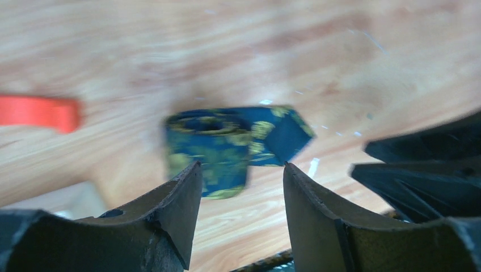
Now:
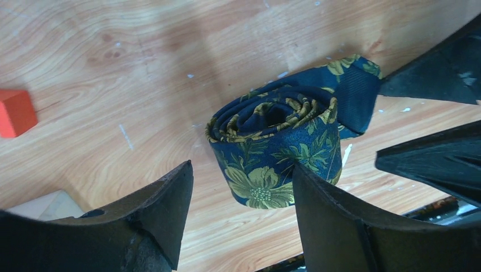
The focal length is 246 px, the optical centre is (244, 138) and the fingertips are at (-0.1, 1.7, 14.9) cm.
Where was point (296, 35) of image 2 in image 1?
[276, 76]
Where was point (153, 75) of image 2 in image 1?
[172, 96]
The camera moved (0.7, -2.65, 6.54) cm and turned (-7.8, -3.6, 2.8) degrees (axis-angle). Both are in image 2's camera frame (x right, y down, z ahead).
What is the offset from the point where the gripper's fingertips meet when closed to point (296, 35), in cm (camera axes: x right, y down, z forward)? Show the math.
In image 1: (276, 76)
Lens distortion: small
Corrected for the turn = (276, 76) rotated by (7.8, 3.6, -2.8) degrees = (290, 36)
Shift in x = 290 - 296 = -6 px, too small to triangulate
Depth by eye ≈ 18.0 cm
Right of the camera = (x - centre x) * depth / focal length = (296 - 244) * 18.0 / 246 = 3.8 cm
Down from the camera = (y - centre y) * depth / focal length = (35 - 138) * 18.0 / 246 = -7.5 cm
Offset = (right, down, depth) - fingertips = (3.8, -7.5, 18.0) - (-0.1, 1.7, 14.9) = (3.9, -9.2, 3.1) cm
Is that point where the fingertips would close? no
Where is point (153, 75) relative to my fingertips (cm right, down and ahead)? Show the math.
In image 1: (172, 96)
Lens distortion: small
Corrected for the turn = (172, 96) rotated by (7.8, 3.6, -2.8) degrees = (184, 65)
Shift in x = 184 - 153 = 31 px
Pixels from centre = 184 - 244 = -60 px
Depth = (focal length * move right - pixels from centre * move ahead) / shift = (246 * 0.7 - (-60) * 6.54) / 31 = (172.2 - (-392.4)) / 31 = 564.6 / 31 = 18.2 cm
Right of the camera = (x - centre x) * depth / focal length = (153 - 244) * 18.2 / 246 = -6.7 cm
Down from the camera = (y - centre y) * depth / focal length = (75 - 138) * 18.2 / 246 = -4.7 cm
Offset = (right, down, depth) - fingertips = (-6.7, -4.7, 18.2) - (-0.1, 1.7, 14.9) = (-6.6, -6.4, 3.3) cm
Is that point where the fingertips would close? no
